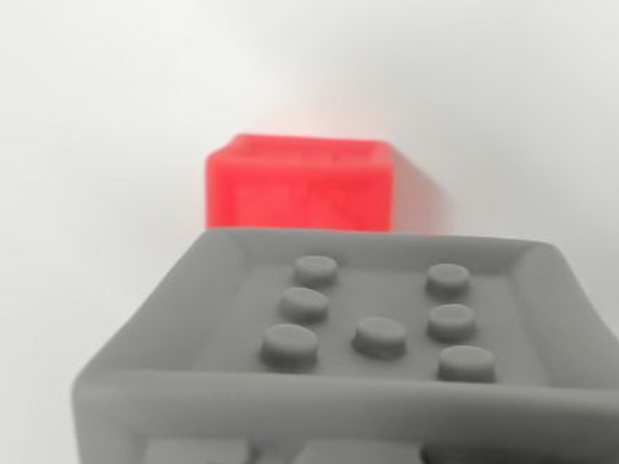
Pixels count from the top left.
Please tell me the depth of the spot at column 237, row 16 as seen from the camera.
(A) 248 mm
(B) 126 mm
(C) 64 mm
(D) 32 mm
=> A
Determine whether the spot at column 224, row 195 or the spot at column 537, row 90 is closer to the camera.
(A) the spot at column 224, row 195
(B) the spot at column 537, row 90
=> A
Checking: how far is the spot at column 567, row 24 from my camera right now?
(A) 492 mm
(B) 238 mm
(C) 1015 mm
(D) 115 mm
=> B
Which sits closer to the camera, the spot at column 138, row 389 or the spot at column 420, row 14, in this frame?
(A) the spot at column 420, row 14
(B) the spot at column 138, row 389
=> B
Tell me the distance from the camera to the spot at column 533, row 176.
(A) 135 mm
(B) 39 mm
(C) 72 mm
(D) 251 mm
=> D
